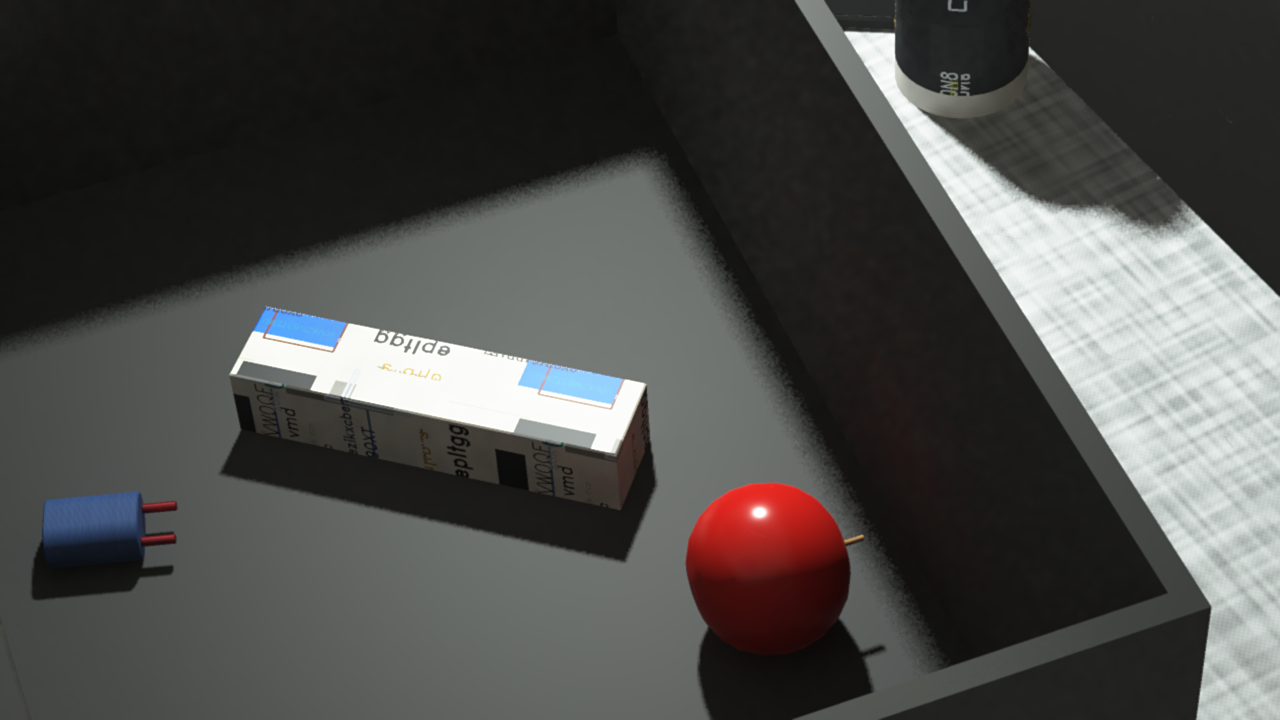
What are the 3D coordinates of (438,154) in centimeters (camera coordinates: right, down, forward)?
(-9.9, -10.1, 157.5)

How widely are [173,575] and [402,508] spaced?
10.5cm

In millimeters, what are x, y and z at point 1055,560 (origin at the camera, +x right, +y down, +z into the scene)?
(156, 75, 1202)

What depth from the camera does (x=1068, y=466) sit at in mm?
1156

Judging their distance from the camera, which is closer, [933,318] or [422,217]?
[933,318]

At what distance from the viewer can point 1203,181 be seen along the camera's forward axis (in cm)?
175.6

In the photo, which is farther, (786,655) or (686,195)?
(686,195)

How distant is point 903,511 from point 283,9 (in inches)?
15.78

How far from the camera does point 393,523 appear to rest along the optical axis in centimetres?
141.6

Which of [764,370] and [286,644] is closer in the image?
[286,644]

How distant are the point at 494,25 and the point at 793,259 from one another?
0.809ft

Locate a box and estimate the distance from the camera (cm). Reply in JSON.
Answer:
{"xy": [442, 407], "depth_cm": 141.0}

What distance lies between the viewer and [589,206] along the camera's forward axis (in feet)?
5.070

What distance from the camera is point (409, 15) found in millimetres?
1570

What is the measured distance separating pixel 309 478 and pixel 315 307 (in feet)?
0.348

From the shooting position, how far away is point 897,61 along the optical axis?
158.5 cm

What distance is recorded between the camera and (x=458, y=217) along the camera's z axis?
154.5cm

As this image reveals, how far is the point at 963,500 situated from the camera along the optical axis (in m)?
1.293
